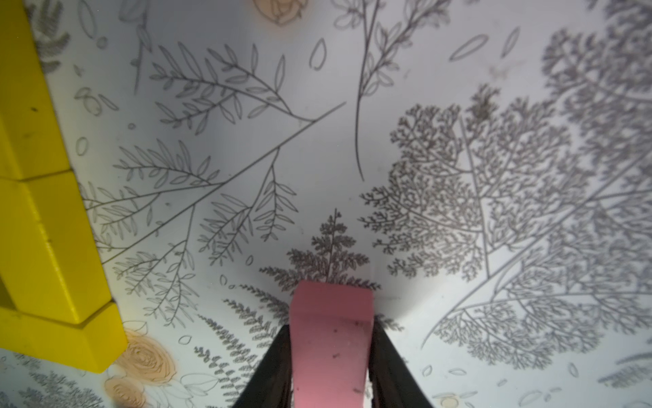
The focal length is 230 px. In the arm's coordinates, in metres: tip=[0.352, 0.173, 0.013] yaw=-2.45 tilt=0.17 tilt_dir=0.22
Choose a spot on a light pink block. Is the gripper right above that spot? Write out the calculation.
Light pink block: pixel (331, 310)
Where the gripper would land: (330, 336)
Offset right in the image ≈ 0.000 m
Offset up in the image ≈ 0.016 m
Image right, in the arm's axes = (cos(yaw), sin(yaw)) = (cos(-2.45), sin(-2.45)) = (-0.770, -0.638)
Image up, in the arm's axes = (-sin(yaw), cos(yaw)) = (0.638, -0.770)
Move = offset right · image right + offset up · image up = 0.000 · (-0.770, -0.638) + 0.016 · (0.638, -0.770) = (0.010, -0.012) m
New position = tip + move = (0.352, 0.173) + (0.010, -0.012) = (0.362, 0.161) m
Distance to move = √(0.010² + (-0.012)²) = 0.016 m
Lined up (within 0.02 m)? 0.016 < 0.02, so yes
